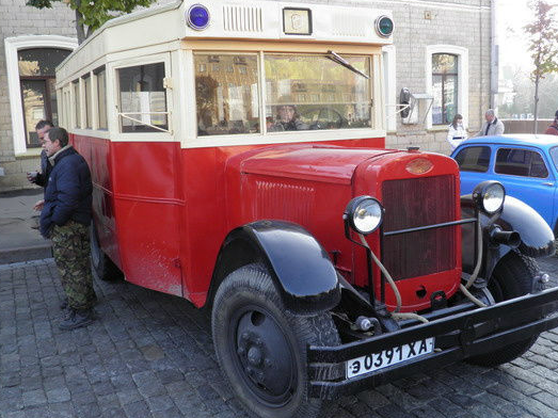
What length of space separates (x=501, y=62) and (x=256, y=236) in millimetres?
16940

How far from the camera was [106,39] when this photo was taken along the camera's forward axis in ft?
14.5

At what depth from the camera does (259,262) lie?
123 inches

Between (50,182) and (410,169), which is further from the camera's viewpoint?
(50,182)

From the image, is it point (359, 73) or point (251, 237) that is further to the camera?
point (359, 73)

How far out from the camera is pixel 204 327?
15.3ft

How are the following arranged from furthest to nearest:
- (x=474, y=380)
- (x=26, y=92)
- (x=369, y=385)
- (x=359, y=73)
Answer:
(x=26, y=92) > (x=359, y=73) > (x=474, y=380) > (x=369, y=385)

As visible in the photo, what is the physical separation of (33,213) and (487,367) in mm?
8031

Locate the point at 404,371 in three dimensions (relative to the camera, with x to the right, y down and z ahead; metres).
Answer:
(0.61, 0.79, 2.80)

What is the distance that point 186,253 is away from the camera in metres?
4.22

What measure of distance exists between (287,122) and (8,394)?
103 inches

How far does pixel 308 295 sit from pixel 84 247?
2823mm

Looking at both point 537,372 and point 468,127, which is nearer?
point 537,372

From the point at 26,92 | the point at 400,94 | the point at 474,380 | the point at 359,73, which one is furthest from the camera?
the point at 400,94

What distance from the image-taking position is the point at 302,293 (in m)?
2.73

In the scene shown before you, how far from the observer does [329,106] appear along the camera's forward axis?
14.5 feet

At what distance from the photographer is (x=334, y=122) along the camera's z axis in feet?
14.6

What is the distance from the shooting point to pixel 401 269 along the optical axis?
10.7ft

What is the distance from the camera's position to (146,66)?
4.22 metres

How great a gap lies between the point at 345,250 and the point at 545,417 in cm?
143

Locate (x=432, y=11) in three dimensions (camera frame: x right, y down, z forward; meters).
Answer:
(4.41, -5.68, 16.51)

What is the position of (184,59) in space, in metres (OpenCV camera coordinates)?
(-0.65, -1.02, 3.94)

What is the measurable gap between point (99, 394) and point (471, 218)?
263 centimetres
